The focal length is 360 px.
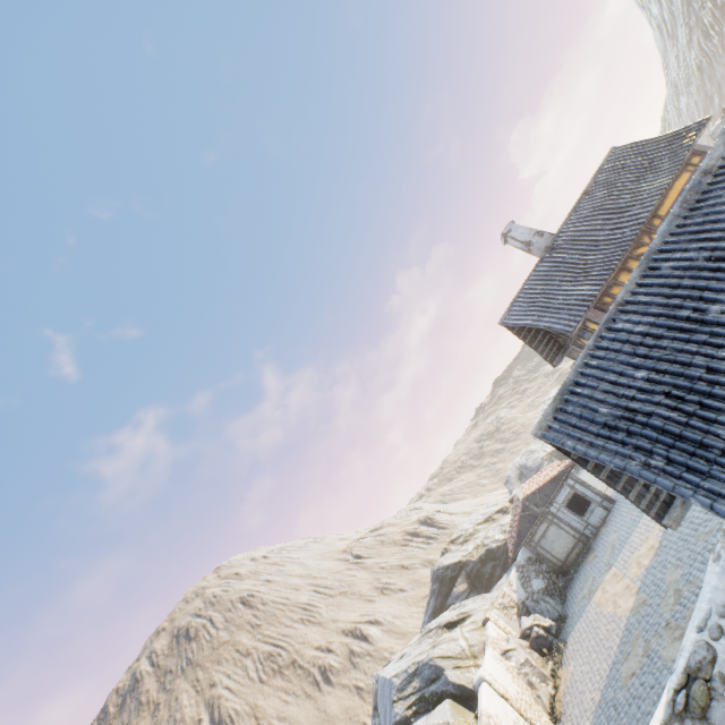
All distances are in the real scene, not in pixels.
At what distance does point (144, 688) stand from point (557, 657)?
78766 mm

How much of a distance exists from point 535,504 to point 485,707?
13676 mm

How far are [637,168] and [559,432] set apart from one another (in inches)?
632

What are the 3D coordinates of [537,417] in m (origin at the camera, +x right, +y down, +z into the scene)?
(26.78, 8.41, 55.47)

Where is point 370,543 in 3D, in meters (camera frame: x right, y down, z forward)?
(1.70, 36.23, 72.69)

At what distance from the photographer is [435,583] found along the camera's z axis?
1415 inches

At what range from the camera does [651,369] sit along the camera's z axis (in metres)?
5.59

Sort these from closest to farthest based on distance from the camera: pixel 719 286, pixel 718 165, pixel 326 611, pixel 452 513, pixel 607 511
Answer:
pixel 719 286
pixel 718 165
pixel 607 511
pixel 326 611
pixel 452 513

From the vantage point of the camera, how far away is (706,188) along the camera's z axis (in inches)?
256

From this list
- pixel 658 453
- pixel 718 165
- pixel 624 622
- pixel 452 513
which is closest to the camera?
pixel 658 453

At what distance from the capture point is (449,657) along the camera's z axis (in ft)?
63.4

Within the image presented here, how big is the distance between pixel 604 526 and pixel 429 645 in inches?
517

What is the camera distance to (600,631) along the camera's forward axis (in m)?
15.5

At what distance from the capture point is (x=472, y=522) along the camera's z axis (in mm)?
40812

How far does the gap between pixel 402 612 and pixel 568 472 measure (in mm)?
37609

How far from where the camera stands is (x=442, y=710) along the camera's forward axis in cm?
1708

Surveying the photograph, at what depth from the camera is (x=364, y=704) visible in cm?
3922

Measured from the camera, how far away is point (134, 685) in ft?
213

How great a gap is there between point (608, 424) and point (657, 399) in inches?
28.4

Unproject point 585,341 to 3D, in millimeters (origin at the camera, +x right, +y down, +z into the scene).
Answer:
(10074, -948, 16406)

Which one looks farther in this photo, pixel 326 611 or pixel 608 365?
pixel 326 611

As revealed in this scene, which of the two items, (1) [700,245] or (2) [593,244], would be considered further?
(2) [593,244]
